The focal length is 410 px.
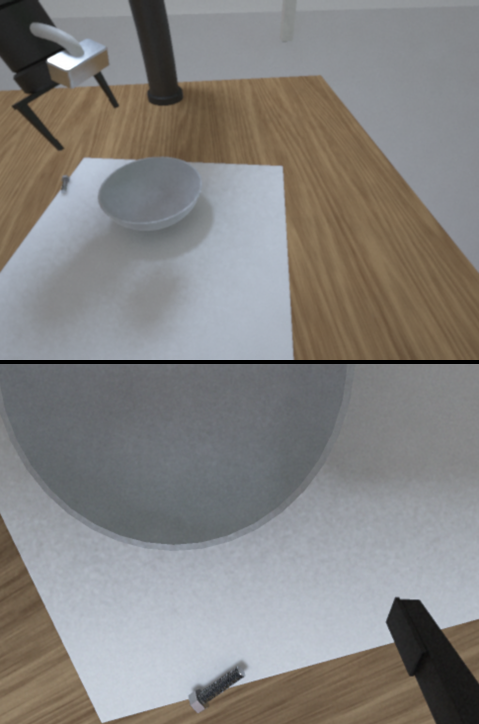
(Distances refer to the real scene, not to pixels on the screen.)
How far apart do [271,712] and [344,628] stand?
2.92 inches

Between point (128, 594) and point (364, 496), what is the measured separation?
149mm

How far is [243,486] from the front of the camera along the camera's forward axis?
21.3 centimetres

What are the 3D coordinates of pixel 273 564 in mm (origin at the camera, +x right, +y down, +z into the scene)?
(19, 12, 245)

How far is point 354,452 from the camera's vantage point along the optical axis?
8.98 inches

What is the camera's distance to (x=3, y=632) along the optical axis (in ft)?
0.861

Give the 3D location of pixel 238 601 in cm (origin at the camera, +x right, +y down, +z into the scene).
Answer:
(-0.1, 3.5, 25.1)

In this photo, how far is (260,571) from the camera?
24.6 centimetres

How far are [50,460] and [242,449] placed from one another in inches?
3.81

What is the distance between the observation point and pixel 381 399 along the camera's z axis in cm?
22.1

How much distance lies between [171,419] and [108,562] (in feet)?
0.304

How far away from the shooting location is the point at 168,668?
0.865ft

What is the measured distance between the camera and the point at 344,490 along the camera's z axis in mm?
233

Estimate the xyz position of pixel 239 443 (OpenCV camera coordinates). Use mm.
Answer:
(0, -54, 223)

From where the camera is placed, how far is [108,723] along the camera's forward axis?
0.906ft

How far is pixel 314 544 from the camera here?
0.791 ft
